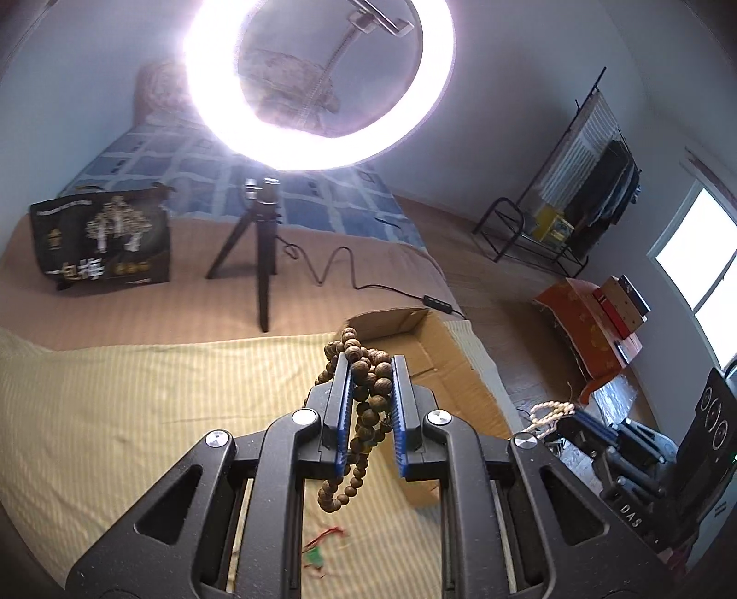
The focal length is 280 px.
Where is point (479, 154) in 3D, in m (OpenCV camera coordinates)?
(0.790, -0.981, 1.760)

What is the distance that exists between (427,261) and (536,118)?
1.844m

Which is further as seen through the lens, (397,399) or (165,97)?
(165,97)

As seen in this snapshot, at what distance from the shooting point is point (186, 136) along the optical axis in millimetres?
694

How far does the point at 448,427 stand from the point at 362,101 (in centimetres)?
28.8

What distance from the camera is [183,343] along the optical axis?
29.9 cm

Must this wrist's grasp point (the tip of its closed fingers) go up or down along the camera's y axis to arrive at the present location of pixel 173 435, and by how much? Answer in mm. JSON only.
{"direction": "down", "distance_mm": 121}

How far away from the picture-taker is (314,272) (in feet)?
1.645

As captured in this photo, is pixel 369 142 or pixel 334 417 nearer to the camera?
pixel 334 417

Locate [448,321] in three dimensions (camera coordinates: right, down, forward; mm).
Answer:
(162, 62, 561)

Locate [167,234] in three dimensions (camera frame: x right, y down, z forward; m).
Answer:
(-0.270, -0.076, 0.306)

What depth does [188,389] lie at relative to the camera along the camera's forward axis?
0.267 metres

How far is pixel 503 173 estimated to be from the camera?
191.5 cm

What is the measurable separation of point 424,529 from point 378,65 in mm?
521

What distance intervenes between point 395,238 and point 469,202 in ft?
5.372

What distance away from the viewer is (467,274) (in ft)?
4.926

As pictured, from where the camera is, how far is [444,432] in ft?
0.237

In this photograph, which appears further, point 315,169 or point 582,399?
point 582,399

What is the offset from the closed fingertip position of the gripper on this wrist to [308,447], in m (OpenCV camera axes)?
(-0.017, 0.010, -0.059)

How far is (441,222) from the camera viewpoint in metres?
1.890

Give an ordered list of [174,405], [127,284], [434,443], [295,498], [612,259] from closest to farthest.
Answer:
[295,498], [434,443], [174,405], [127,284], [612,259]

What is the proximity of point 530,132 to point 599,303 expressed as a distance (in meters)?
1.341

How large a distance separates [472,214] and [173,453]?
2.387 meters

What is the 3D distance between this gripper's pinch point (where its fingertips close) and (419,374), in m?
0.320

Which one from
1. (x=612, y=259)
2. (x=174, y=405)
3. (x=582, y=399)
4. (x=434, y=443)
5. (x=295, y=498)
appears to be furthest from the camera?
(x=612, y=259)

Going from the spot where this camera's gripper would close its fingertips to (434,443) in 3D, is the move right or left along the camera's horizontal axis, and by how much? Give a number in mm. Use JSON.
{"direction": "right", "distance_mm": 19}

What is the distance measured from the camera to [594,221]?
1.653 meters
